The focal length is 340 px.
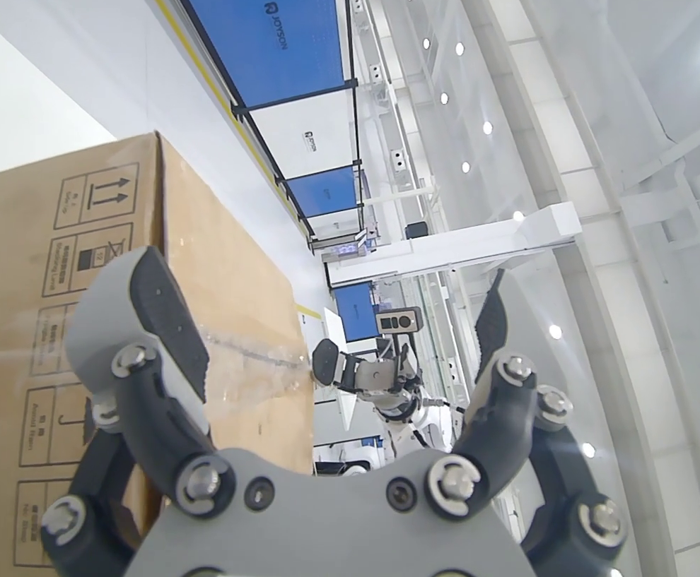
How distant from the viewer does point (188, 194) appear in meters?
0.206

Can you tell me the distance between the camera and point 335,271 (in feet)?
21.088

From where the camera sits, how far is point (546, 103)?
202.87 inches

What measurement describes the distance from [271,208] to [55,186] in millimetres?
3496

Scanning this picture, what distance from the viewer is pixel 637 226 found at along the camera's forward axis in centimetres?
470.0

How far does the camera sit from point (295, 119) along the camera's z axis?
301.1 cm

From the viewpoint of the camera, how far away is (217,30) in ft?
6.582

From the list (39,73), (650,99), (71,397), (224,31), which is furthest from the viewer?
(650,99)

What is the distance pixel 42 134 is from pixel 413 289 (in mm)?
7690

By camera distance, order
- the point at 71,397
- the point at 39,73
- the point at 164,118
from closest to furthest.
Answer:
1. the point at 71,397
2. the point at 39,73
3. the point at 164,118

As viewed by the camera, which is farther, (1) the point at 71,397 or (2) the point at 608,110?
(2) the point at 608,110

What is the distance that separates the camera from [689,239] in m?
4.311

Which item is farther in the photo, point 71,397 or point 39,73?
point 39,73

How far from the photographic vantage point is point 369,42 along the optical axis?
6.721 m

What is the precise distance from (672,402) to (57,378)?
6.770 meters

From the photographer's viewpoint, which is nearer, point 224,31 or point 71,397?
point 71,397

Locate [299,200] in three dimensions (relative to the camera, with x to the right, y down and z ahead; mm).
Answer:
(-673, -1194, 4456)

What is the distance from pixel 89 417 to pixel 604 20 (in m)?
6.687

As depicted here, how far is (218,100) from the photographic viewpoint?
236.3 centimetres

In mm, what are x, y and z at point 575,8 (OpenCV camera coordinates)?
(3385, -4159, 4554)

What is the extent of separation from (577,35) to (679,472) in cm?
650.9

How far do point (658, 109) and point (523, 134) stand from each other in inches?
76.50

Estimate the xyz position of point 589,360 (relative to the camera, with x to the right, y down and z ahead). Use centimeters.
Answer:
(392.7, 118.7, 574.3)
